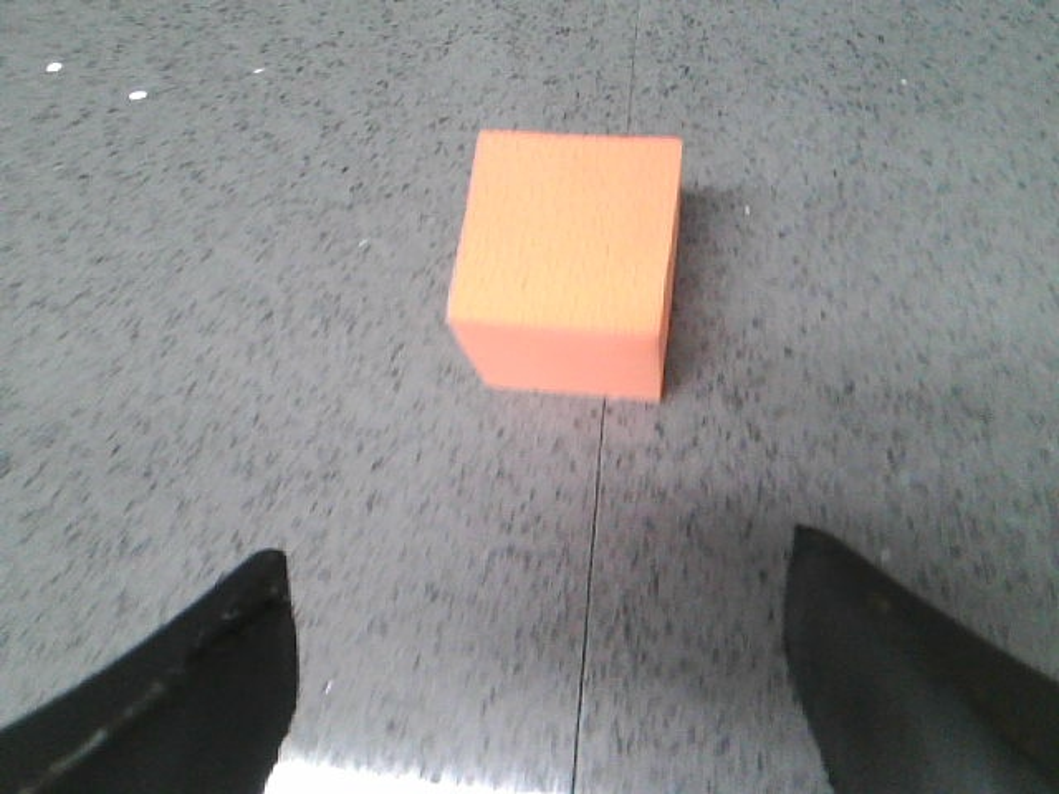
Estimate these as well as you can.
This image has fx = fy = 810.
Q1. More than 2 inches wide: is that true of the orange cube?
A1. Yes.

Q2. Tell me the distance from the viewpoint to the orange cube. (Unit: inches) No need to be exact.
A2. 9 inches.

